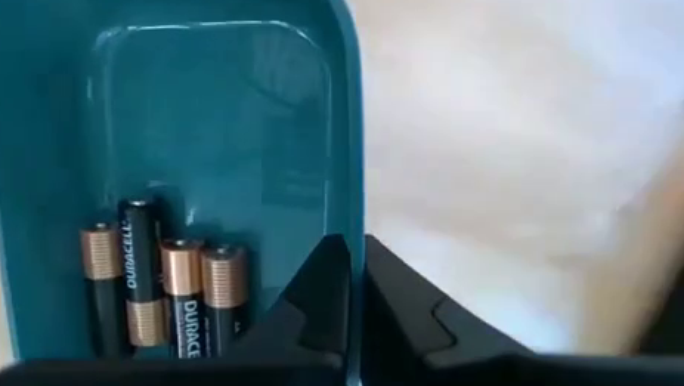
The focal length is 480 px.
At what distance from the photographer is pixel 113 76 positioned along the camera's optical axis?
155 millimetres

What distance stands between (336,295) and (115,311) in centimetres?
12.3

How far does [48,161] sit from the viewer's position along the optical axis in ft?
0.48

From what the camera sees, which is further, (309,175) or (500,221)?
(500,221)

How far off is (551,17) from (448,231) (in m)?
0.10

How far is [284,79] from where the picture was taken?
15.8cm

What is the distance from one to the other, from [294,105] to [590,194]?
159mm

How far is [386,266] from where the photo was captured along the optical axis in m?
0.09

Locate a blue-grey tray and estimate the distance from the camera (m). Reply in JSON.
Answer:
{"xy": [30, 85], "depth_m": 0.136}

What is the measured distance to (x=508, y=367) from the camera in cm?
4.5

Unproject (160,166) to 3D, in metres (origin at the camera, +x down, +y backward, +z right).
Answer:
(-0.009, -0.164, -0.063)

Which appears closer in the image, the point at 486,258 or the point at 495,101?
the point at 495,101

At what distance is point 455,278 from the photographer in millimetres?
230

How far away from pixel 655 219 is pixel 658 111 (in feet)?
0.19

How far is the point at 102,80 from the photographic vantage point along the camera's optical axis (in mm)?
154

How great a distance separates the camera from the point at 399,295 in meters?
0.08

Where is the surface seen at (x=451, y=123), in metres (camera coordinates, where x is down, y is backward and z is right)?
(-0.029, -0.205, 0.045)

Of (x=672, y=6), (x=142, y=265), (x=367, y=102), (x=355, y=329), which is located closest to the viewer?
(x=355, y=329)
